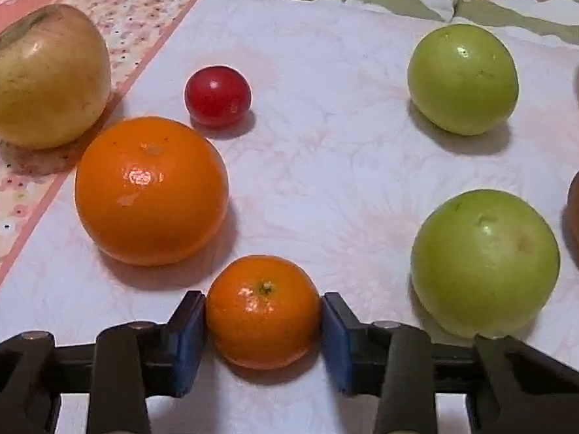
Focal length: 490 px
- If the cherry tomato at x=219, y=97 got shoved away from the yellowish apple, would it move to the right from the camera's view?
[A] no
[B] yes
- B
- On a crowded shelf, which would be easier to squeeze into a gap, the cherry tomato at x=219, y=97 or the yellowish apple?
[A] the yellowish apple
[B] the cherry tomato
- B
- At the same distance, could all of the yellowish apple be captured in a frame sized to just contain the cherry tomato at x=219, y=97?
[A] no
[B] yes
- A
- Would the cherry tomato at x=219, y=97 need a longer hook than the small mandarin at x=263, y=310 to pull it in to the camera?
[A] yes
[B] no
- A
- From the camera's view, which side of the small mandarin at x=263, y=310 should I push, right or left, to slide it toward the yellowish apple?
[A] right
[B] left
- A
